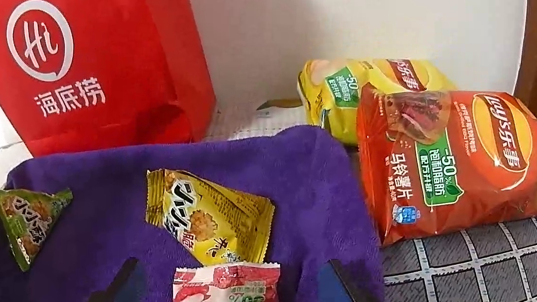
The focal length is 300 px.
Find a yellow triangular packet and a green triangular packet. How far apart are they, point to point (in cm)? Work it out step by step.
Yellow triangular packet: pixel (214, 218), depth ~ 16.4 cm
Green triangular packet: pixel (29, 223), depth ~ 21.1 cm
Offset across the image ~ 16.8 cm
Depth offset = 21.1 - 16.4 = 4.7 cm
Distance = sqrt(offset across the image**2 + depth offset**2) = sqrt(16.8**2 + 4.7**2) = 17.4 cm
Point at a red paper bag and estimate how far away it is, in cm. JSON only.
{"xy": [84, 51], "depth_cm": 20.3}
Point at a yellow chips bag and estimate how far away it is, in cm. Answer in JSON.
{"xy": [343, 90], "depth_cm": 22.4}
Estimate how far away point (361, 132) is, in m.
0.198
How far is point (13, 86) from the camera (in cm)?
23.2
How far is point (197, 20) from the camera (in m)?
0.292
